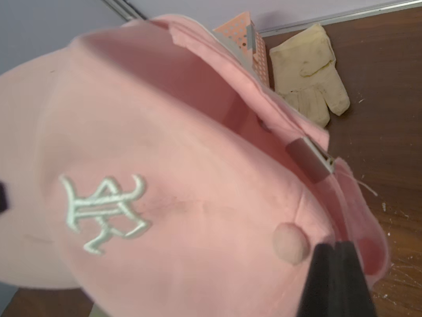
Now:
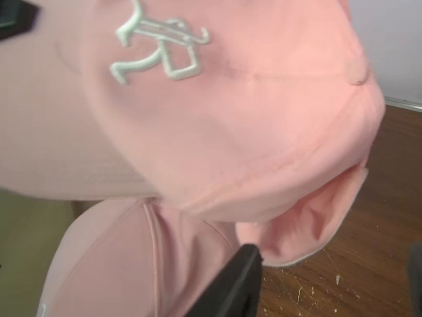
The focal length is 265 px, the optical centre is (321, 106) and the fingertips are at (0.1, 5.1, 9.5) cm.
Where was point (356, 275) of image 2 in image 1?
[401, 197]
